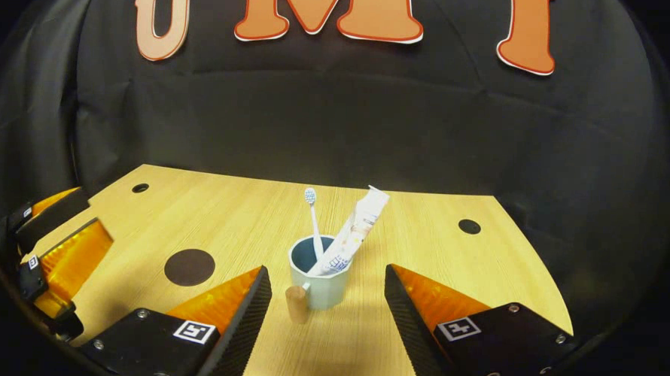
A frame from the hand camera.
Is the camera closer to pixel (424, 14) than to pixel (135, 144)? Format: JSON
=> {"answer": true}
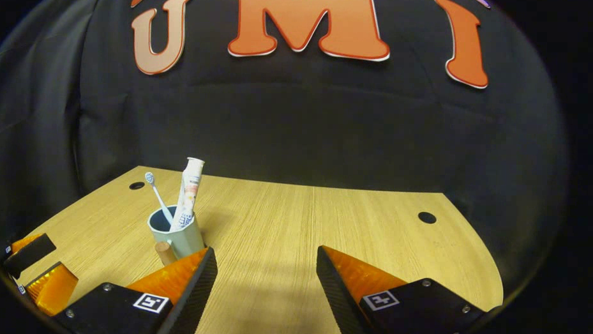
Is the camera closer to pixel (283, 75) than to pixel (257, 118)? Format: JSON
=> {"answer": true}
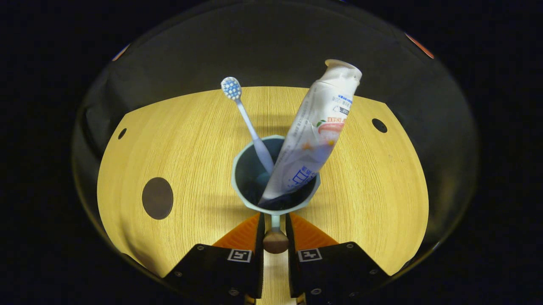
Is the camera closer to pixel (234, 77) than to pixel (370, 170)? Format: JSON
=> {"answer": false}
